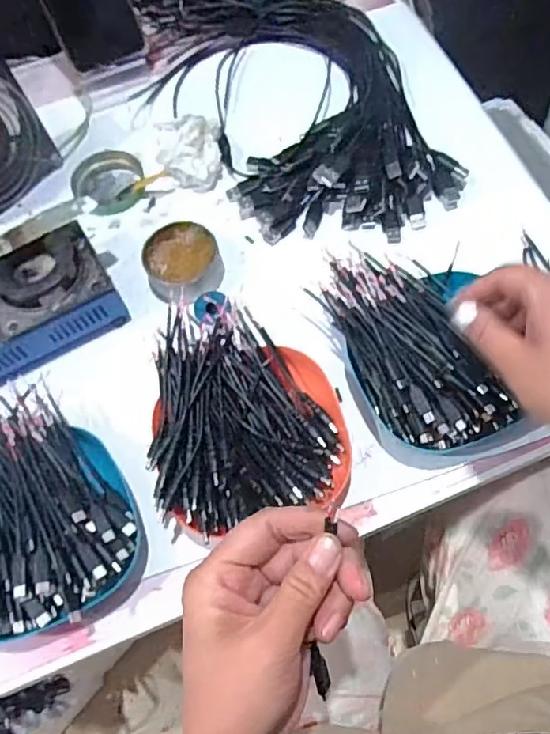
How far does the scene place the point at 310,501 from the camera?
40.0 cm

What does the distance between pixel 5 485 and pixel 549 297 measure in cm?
36.9

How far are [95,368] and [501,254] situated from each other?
1.163 feet

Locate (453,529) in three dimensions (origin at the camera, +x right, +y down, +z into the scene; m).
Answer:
(0.162, 0.147, 0.489)

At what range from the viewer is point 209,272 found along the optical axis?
50.8 cm

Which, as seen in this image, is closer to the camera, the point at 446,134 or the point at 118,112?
the point at 446,134

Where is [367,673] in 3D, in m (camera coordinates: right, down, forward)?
(0.076, 0.253, 0.434)

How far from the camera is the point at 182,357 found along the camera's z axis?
17.18 inches

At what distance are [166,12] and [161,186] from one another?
201 millimetres

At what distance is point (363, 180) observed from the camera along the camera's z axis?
0.51 metres

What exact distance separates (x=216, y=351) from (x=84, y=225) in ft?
0.69

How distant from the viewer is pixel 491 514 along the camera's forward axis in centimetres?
45.4

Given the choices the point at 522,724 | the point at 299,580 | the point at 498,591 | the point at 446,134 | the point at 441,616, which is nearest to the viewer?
the point at 299,580

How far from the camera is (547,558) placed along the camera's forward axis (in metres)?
0.42

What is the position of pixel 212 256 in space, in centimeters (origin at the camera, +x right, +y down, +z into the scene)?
(-4.9, -8.8, 50.9)

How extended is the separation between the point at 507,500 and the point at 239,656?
0.30m

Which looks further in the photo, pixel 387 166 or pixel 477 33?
pixel 477 33

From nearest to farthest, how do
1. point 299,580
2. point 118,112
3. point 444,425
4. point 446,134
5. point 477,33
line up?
point 299,580, point 444,425, point 446,134, point 118,112, point 477,33

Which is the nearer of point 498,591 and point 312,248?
point 498,591

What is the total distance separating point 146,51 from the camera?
63.8cm

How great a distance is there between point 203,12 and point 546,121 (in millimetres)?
645

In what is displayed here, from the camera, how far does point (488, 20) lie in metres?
0.96

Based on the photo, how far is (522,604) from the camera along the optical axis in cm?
42.4
